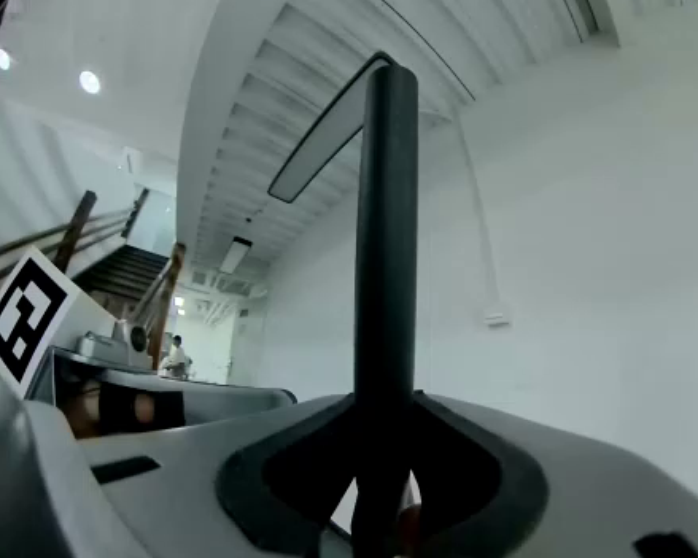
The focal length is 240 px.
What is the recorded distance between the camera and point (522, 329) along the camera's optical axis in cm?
68.9

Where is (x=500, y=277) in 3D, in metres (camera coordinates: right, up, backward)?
(0.576, 0.002, -0.805)

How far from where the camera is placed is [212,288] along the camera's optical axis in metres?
4.247

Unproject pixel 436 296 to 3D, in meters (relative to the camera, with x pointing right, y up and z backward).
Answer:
(0.395, -0.082, -1.038)

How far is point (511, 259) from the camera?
781mm

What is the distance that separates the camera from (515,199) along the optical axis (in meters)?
0.807

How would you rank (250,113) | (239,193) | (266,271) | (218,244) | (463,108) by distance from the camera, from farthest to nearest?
(266,271) > (218,244) > (239,193) > (250,113) > (463,108)

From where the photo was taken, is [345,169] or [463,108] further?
[345,169]

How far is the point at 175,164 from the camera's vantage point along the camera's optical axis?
197.2cm

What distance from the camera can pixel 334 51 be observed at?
99.6 centimetres

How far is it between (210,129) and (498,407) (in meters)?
2.211

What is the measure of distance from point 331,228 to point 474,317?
5.203ft

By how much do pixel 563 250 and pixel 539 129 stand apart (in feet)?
1.987

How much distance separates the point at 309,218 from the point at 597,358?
252.0 centimetres

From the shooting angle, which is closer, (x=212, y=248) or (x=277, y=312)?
(x=277, y=312)

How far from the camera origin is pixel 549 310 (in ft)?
2.050

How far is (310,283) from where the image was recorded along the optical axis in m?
2.216

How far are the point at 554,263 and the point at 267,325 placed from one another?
9.594 feet

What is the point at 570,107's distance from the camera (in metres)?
0.629

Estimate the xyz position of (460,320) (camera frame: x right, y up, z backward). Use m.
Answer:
(0.452, -0.175, -0.908)

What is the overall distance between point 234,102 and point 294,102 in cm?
41.5

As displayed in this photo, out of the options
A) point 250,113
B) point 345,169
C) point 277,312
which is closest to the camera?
point 250,113

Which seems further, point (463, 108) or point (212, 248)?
point (212, 248)
